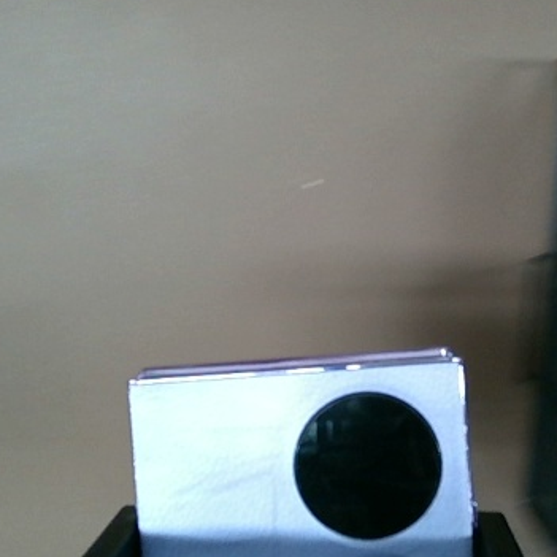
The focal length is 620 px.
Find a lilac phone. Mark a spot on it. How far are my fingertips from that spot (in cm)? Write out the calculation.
Where the fingertips would meet: at (319, 532), depth ≈ 16.4 cm
Lilac phone: at (300, 465), depth ≈ 13.6 cm
Ahead = object depth - fingertip depth = 13.6 - 16.4 = -2.8 cm
Right of the fingertips ≈ -0.2 cm
Down from the fingertips ≈ -2.5 cm
Straight-line distance = sqrt(ahead^2 + right^2 + down^2) = sqrt((-2.8)^2 + (-0.2)^2 + (-2.5)^2) = 3.8 cm
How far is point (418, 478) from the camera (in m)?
0.135
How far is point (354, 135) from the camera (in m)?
0.401
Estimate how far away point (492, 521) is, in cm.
14.2
